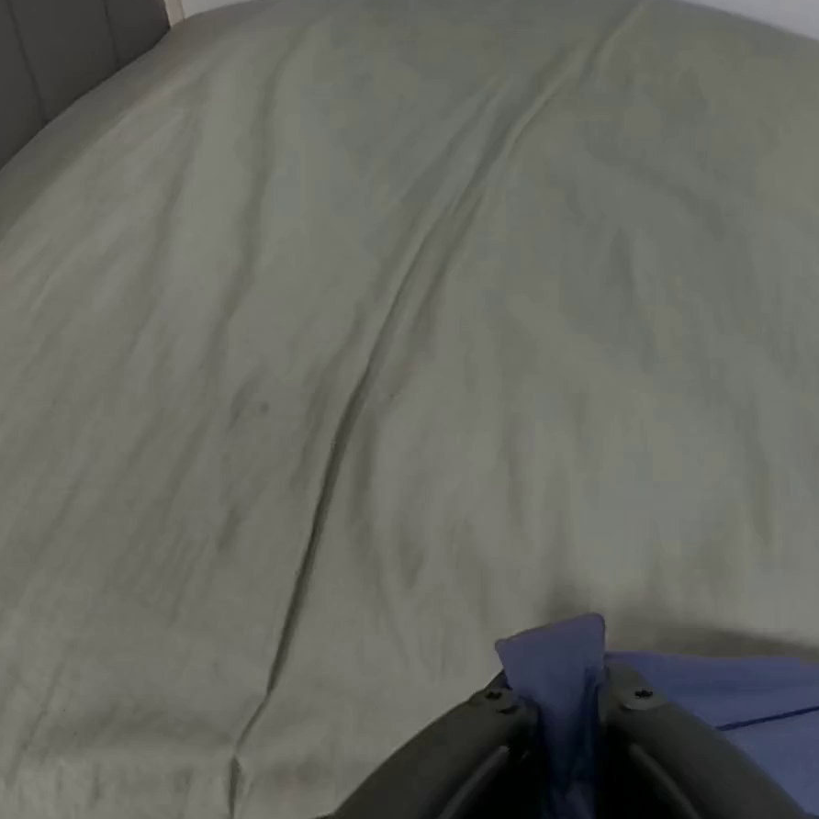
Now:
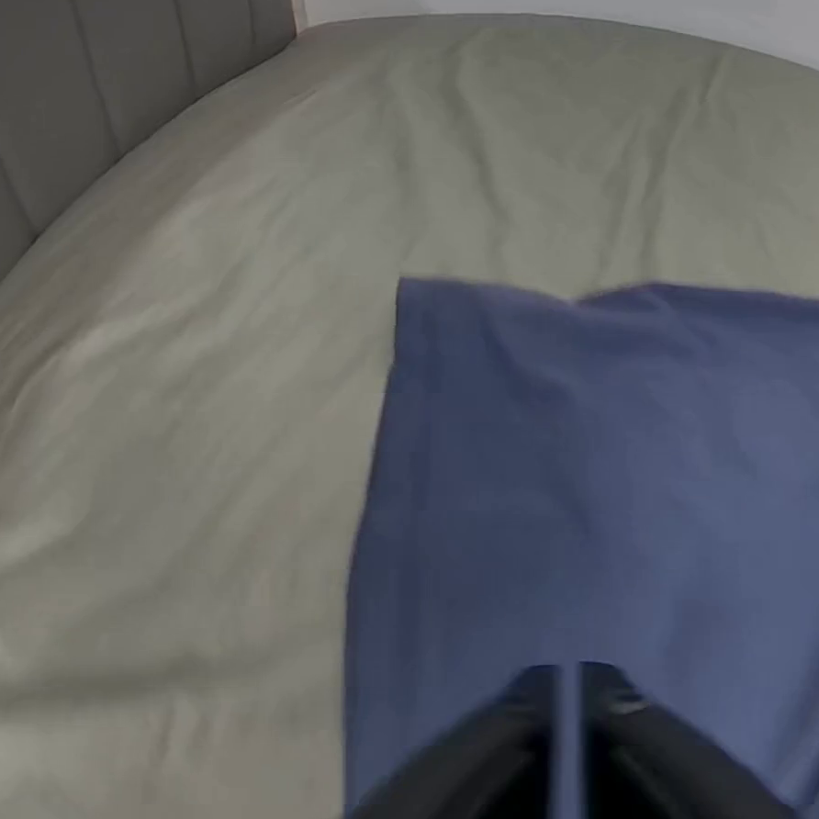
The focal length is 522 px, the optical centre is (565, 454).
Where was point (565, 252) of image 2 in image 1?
[312, 316]
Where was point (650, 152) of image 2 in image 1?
[493, 135]
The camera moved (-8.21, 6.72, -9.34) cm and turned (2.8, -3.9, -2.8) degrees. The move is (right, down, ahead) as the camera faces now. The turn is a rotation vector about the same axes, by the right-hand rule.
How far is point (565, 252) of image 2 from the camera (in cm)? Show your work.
Same point in image 1: (312, 316)
Lens distortion: too large to triangulate
Estimated depth ≈ 28.4 cm
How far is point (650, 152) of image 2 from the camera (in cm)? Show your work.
Same point in image 1: (493, 135)
Lens distortion: too large to triangulate
Estimated depth ≈ 36.9 cm
